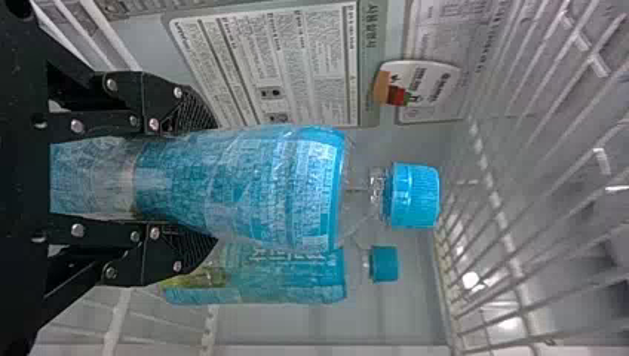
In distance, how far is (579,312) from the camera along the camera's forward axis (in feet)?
1.192

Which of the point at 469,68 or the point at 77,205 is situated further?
the point at 469,68

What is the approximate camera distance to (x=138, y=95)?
0.127 metres

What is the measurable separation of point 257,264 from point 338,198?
16.6 cm

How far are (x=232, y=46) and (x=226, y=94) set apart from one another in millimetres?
53

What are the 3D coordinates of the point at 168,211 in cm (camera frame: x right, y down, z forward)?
(-6.6, 1.5, 14.0)

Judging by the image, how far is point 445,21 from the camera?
23.2cm

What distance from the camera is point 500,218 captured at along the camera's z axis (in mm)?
236

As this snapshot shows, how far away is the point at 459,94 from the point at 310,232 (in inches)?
9.16

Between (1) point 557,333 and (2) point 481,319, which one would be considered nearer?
(1) point 557,333

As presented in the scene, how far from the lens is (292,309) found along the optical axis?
40.3cm

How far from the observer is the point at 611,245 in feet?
1.237

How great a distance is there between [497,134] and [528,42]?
0.070 meters

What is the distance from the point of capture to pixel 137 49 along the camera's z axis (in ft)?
0.832

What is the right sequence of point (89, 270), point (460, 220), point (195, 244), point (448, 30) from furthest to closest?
point (460, 220) > point (448, 30) > point (195, 244) > point (89, 270)

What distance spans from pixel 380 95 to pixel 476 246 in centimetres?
16.6

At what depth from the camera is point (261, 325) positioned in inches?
15.50

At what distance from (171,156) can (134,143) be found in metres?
0.025

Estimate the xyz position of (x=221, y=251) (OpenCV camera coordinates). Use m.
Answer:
(-0.082, 0.063, 0.270)

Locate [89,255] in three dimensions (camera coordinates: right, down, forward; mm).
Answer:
(-83, 29, 115)

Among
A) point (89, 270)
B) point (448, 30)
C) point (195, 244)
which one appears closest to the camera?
point (89, 270)

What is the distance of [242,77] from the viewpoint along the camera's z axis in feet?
0.917

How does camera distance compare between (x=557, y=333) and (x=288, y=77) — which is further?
(x=288, y=77)
